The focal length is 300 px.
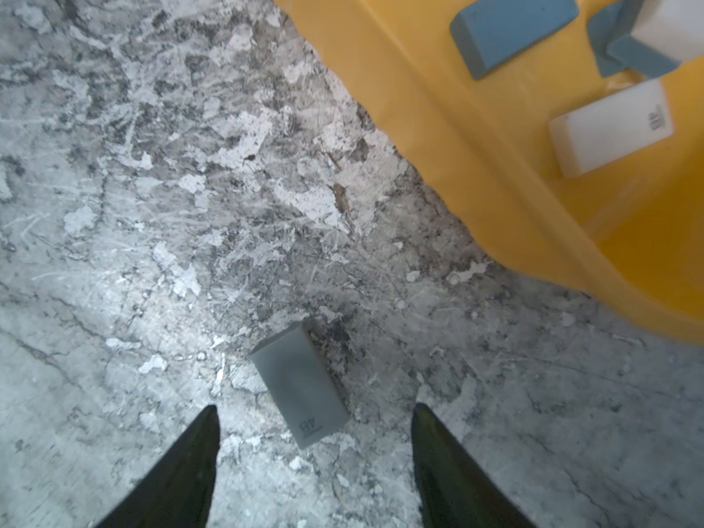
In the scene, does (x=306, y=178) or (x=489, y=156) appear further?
(x=306, y=178)

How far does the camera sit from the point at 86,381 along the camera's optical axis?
11.9 centimetres

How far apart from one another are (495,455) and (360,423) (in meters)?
0.066

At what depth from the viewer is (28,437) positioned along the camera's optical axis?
0.379 feet

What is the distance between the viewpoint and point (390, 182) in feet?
0.449

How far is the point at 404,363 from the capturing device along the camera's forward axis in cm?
14.2

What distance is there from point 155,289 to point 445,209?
135mm

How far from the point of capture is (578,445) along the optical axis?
0.516 ft

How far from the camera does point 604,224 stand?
0.486 ft

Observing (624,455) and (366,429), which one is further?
(624,455)

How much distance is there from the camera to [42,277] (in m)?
0.114

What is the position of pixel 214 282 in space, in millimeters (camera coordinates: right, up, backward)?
(-62, -8, -126)

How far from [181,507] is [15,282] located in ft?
0.405

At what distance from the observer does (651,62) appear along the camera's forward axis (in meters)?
0.131

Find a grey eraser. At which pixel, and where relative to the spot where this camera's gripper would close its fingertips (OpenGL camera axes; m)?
[300,384], offset (-0.012, 0.001, -0.029)

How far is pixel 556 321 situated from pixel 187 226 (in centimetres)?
17.5

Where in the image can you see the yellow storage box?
[477,151]

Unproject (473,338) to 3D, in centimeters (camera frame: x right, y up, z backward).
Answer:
(5.5, -3.2, -14.6)

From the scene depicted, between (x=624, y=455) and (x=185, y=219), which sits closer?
(x=185, y=219)
